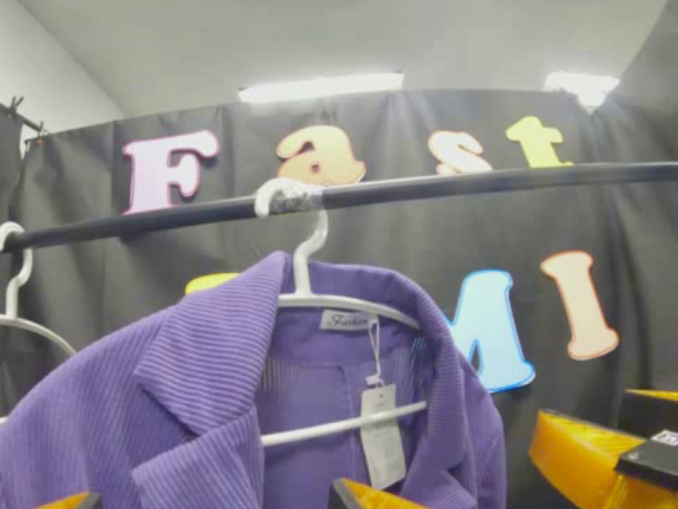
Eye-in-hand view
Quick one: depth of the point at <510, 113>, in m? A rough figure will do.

about 1.20 m

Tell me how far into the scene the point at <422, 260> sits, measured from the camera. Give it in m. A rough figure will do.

about 0.99 m

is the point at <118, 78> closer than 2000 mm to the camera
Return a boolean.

false

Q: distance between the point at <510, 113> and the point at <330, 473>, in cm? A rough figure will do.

about 123 cm

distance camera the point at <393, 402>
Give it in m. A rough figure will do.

about 0.33 m

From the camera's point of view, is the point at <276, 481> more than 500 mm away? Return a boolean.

false

